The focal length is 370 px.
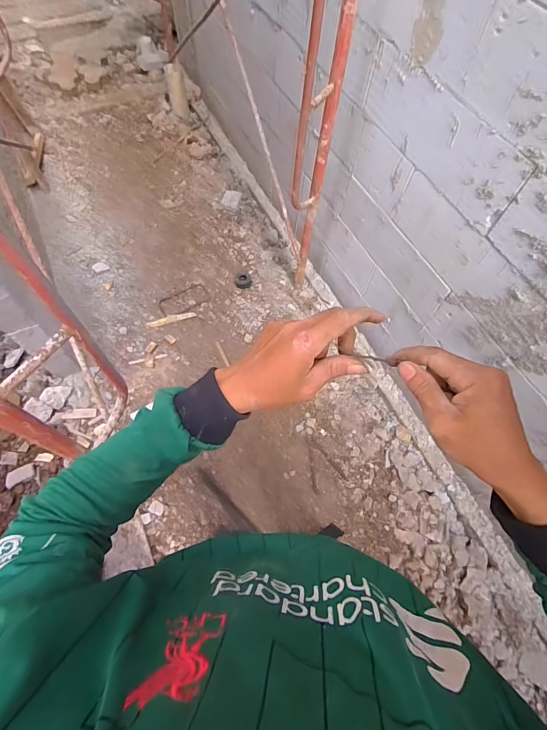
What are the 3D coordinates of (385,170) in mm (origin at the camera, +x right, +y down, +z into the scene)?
(371, -641, 1208)

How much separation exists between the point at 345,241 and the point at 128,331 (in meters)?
1.107

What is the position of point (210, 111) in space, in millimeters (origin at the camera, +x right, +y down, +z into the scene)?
(-414, -1677, 2423)

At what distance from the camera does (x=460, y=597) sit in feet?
4.403

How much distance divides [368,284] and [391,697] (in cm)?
147.0

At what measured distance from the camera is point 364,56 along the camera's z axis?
43.09 inches

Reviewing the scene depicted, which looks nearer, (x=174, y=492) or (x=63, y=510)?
(x=63, y=510)

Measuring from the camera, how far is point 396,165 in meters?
1.149

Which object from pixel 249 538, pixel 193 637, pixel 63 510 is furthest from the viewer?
pixel 249 538

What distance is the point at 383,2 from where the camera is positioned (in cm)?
97.7

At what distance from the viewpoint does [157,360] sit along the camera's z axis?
1720 mm

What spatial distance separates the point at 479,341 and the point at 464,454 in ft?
3.180

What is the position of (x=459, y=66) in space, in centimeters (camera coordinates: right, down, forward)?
(43.4, -69.6, 85.5)

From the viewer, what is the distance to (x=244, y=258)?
202.6 cm

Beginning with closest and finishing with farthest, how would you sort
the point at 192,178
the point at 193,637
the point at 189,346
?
the point at 193,637, the point at 189,346, the point at 192,178

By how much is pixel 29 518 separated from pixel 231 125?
98.84 inches

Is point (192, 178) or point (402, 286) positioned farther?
point (192, 178)

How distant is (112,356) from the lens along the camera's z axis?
67.26 inches

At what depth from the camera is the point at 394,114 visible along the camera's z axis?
1084mm

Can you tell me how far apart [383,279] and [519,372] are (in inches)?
24.14

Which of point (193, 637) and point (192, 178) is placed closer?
point (193, 637)

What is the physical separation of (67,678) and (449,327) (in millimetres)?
1255

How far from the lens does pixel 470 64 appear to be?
2.719 feet
